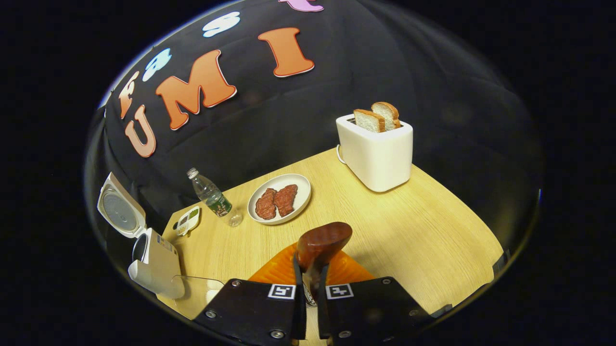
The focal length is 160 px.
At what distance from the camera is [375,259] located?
224 mm

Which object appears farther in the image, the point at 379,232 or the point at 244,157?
the point at 244,157

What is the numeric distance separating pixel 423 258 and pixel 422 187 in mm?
209

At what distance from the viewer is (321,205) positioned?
395mm

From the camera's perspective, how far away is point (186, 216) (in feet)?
1.79

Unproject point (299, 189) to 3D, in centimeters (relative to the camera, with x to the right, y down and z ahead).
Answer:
(-2.8, 4.4, 47.0)

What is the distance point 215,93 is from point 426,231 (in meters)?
0.82

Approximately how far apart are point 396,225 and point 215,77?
0.79 meters

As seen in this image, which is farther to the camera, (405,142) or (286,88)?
(286,88)

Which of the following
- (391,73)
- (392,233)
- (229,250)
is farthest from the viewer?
(391,73)

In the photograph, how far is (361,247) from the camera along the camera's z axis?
0.26 metres

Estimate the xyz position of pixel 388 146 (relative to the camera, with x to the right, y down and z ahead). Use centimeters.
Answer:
(15.5, -6.7, 26.5)

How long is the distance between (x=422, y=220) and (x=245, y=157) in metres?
0.69

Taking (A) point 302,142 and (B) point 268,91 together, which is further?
(A) point 302,142

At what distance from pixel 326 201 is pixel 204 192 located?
331 mm

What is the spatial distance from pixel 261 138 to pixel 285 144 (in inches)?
4.25

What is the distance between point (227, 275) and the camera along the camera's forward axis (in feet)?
0.87

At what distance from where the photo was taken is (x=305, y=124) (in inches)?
24.03

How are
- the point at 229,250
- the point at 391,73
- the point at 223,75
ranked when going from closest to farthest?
the point at 229,250 < the point at 223,75 < the point at 391,73

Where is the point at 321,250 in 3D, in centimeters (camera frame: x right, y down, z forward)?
(0.7, 5.0, 8.2)

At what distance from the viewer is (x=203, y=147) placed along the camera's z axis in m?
0.57

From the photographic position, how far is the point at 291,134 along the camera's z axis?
24.54 inches

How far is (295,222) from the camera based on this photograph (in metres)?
0.37
